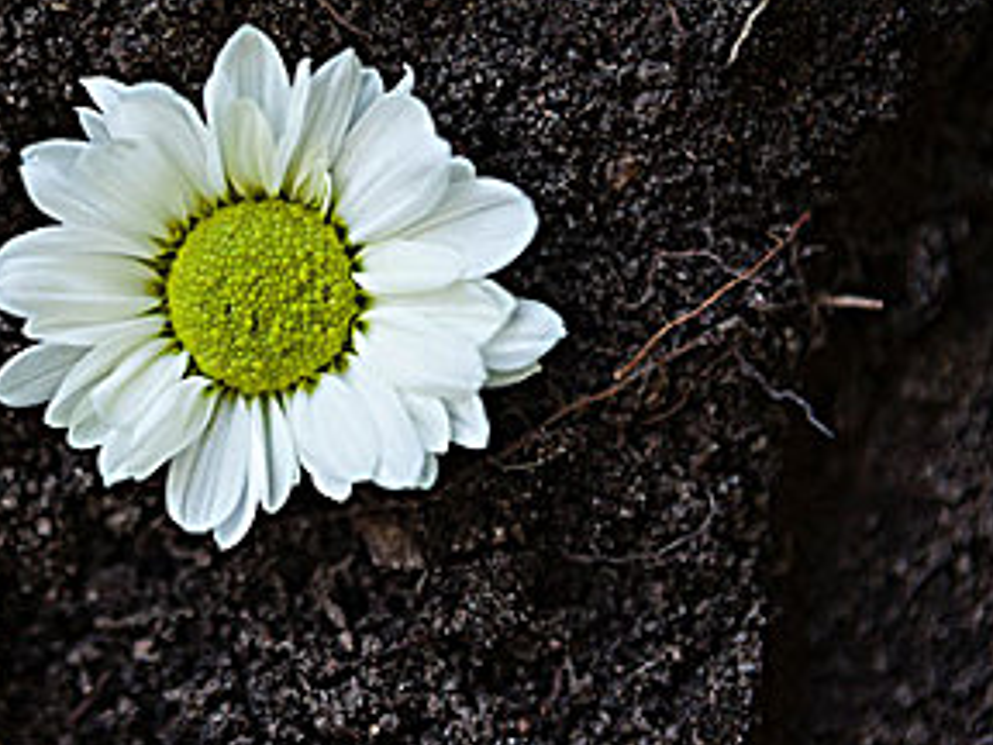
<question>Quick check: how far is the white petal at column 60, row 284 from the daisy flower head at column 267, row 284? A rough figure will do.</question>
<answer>2 cm</answer>
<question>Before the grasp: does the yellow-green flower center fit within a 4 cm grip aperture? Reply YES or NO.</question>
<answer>YES</answer>
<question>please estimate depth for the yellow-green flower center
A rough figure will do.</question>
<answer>20 cm</answer>
